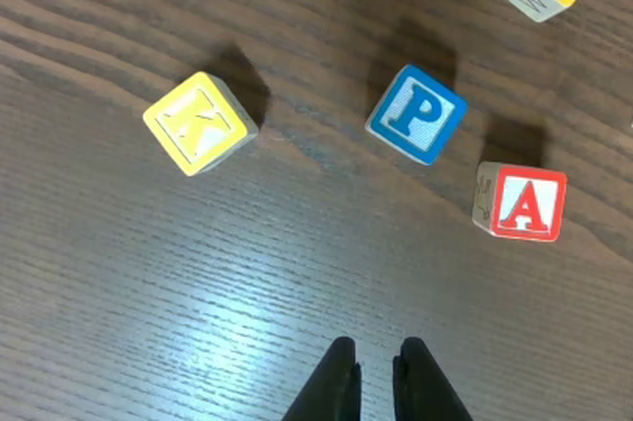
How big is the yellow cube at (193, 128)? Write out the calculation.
Real size ≈ 3.3 cm
Opposite edges: (166, 148), (235, 97)
Size in the image = √((235 - 166)² + (148 - 97)²) = 86 px
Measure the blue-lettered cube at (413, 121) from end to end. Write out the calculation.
Real size ≈ 3.1 cm
Opposite edges: (396, 149), (438, 83)
Size in the image = √((438 - 396)² + (149 - 83)²) = 78 px
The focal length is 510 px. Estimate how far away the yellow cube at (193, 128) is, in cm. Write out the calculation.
Depth = focal length · real size / size in the image = 510 · 3.3 / 86 = 19.6 cm
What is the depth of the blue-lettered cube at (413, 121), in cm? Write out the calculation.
Depth = focal length · real size / size in the image = 510 · 3.1 / 78 = 20.3 cm
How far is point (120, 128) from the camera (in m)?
0.222
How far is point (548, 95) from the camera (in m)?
0.234
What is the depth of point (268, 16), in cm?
22.1
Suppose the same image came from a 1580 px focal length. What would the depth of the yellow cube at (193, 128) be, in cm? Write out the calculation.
Depth = focal length · real size / size in the image = 1580 · 3.3 / 86 = 60.6 cm
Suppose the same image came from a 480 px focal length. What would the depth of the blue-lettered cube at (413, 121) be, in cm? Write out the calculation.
Depth = focal length · real size / size in the image = 480 · 3.1 / 78 = 19.1 cm
